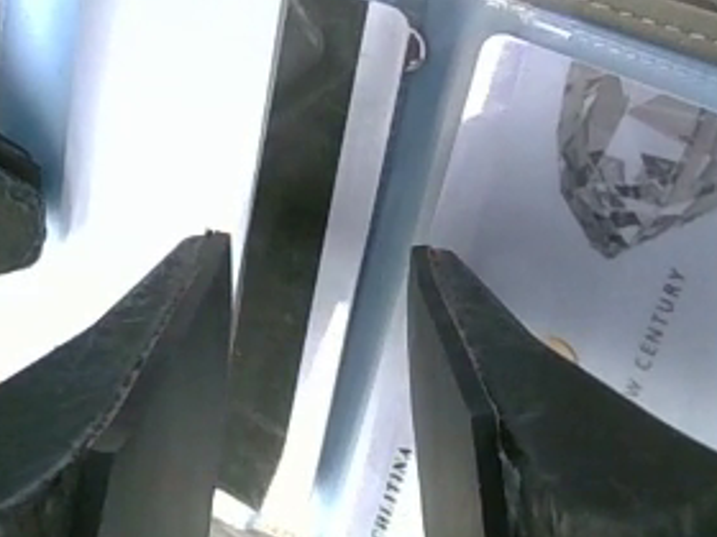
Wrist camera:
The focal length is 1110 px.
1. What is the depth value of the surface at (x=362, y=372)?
Roughly 6.5 in.
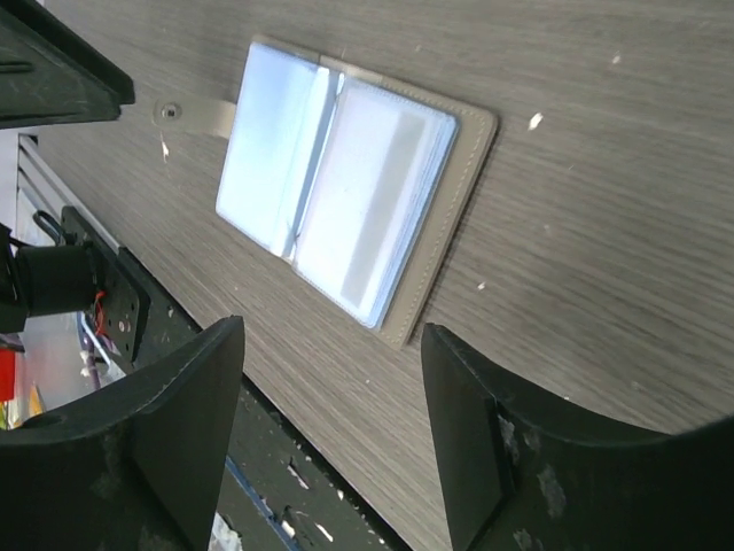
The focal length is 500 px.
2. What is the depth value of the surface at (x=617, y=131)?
Roughly 6.2 in.
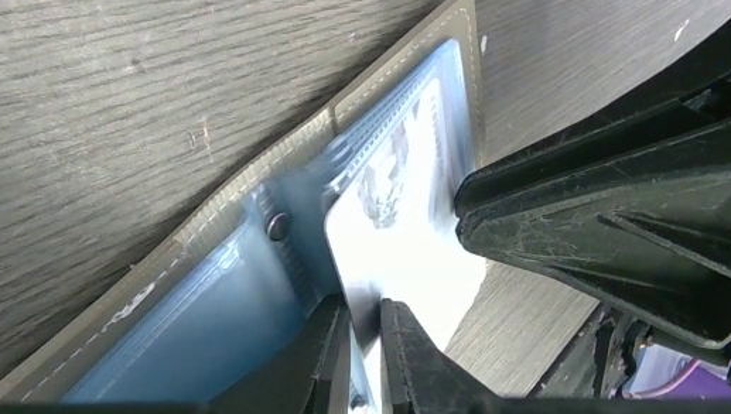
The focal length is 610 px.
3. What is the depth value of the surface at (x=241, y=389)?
Roughly 3.5 in.
